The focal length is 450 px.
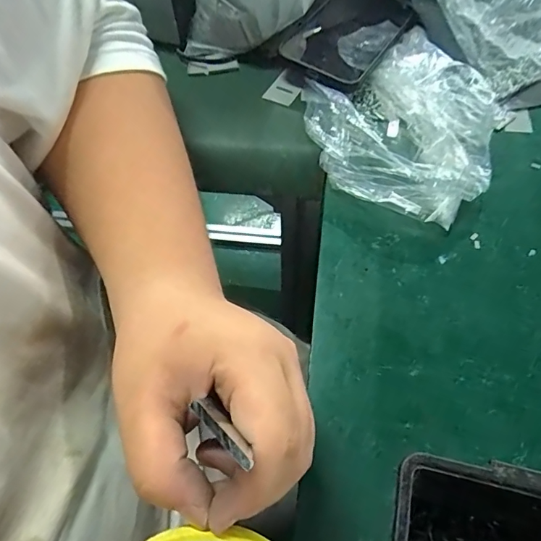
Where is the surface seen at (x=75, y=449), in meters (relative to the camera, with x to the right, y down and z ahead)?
(-0.108, 0.100, 0.245)

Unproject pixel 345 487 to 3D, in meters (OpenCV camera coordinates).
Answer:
(0.041, 0.119, 0.240)

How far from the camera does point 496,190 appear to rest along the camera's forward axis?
1.093ft

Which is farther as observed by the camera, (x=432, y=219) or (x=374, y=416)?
(x=432, y=219)

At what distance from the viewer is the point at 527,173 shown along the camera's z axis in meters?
0.34

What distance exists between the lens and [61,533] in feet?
0.74

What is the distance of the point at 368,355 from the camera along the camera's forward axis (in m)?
0.28

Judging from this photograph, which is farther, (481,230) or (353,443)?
(481,230)

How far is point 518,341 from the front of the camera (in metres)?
0.28

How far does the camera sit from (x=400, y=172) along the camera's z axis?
31.8 cm

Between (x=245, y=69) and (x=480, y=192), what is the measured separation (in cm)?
22.4

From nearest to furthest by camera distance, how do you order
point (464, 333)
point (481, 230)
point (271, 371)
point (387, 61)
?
point (271, 371) → point (464, 333) → point (481, 230) → point (387, 61)

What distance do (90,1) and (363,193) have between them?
20.8cm

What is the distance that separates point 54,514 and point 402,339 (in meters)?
0.22

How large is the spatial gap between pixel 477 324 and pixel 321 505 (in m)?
0.15

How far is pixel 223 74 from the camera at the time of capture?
1.291ft

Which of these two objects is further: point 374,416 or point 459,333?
point 459,333

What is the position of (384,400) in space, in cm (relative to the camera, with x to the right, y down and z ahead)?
(6.8, 7.8, 26.2)

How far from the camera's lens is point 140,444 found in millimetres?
165

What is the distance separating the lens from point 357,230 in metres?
0.32

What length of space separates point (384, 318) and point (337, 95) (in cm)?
17.2

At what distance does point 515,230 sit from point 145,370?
0.889 ft

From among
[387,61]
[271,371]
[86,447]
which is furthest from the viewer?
[387,61]
